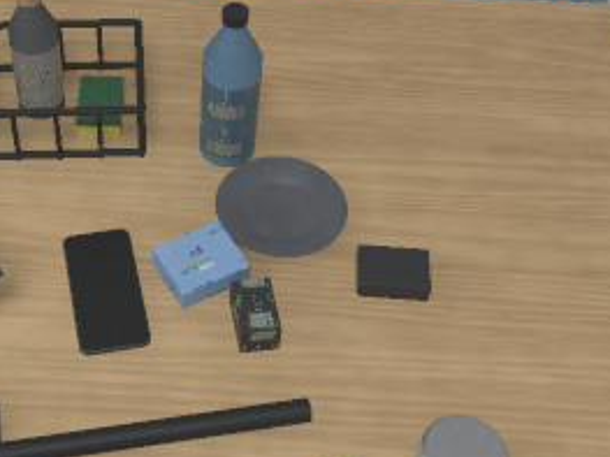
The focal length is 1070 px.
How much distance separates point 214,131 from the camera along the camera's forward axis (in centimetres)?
125.9

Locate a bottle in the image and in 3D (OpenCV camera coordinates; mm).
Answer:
(35, 52), at (-319, -210, 1236)

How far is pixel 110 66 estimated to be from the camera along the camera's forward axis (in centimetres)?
138.3

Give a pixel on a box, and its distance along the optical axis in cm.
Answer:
(393,272), 119.7 cm

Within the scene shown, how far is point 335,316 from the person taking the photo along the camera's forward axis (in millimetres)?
1182

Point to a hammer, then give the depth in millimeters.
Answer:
[107, 439], 1033 millimeters

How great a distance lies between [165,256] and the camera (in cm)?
117.4

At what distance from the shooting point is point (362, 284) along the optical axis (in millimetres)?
1184

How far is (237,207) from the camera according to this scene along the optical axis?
49.41 inches

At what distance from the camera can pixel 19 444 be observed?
1017mm

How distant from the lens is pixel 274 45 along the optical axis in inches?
57.17

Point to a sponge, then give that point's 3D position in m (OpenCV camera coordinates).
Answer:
[100, 96], at (-0.256, -0.166, 1.319)
